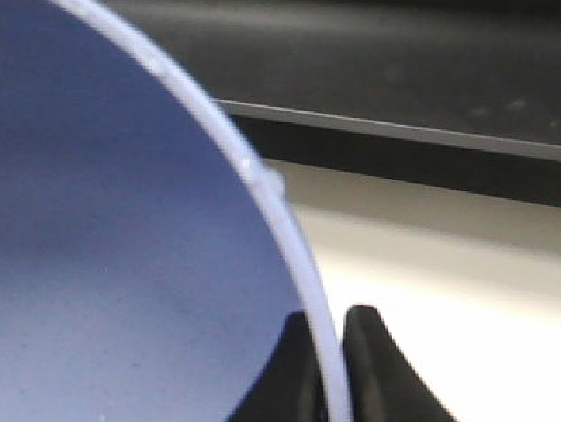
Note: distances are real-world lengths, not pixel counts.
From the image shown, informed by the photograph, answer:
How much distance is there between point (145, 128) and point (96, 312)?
0.151 ft

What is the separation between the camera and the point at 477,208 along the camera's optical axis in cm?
37.0

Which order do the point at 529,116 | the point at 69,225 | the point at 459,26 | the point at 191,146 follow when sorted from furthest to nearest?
the point at 459,26, the point at 529,116, the point at 69,225, the point at 191,146

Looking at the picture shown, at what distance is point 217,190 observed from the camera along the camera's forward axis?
0.135 meters

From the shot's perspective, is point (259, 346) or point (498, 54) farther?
point (498, 54)

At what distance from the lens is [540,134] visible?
30.9 cm

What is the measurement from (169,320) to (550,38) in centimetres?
24.7

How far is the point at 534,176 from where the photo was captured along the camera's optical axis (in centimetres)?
31.0

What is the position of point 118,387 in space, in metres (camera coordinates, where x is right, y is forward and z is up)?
(-0.034, 0.154, -0.037)

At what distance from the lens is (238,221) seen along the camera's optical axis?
136 mm

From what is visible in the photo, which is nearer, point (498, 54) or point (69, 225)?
point (69, 225)

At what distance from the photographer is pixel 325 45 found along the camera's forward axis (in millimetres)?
362

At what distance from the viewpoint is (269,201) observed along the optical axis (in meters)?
0.099

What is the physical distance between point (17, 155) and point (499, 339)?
0.286 m

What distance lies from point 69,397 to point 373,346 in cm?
8.6

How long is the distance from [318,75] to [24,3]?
0.253 metres

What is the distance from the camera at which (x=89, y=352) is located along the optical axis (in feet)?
0.513

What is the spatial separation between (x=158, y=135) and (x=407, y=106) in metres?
0.224

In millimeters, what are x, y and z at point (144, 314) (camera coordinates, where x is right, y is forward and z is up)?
(-29, 153, -22)

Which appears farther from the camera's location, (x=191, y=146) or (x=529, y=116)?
(x=529, y=116)

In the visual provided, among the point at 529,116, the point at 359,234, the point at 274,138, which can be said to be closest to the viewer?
the point at 529,116

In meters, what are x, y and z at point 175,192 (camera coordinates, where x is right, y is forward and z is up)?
(-0.021, 0.141, 0.004)

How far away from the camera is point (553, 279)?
35.2 cm
